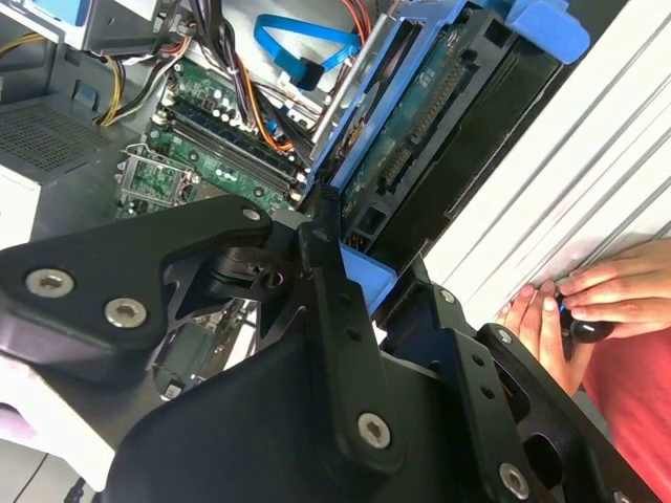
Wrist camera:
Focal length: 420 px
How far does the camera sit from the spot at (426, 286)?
0.132 meters.

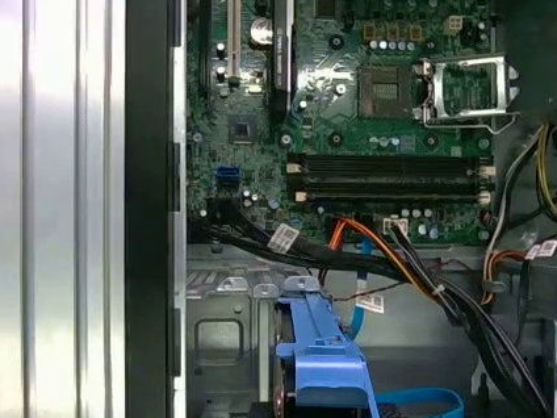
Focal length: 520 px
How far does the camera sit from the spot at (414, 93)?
0.408 meters.

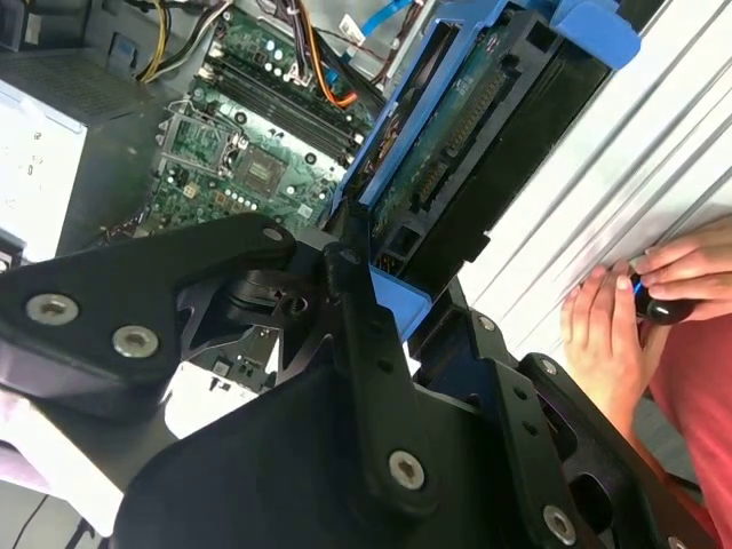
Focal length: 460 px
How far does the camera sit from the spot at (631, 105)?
0.414 meters.

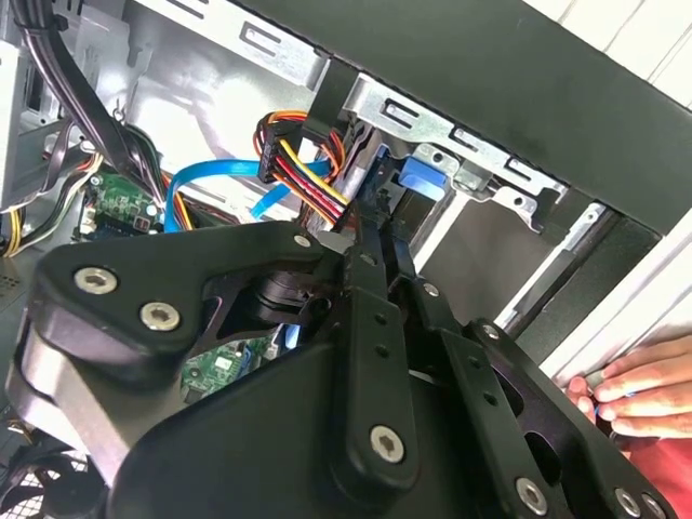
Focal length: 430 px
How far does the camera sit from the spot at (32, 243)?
0.320 meters.

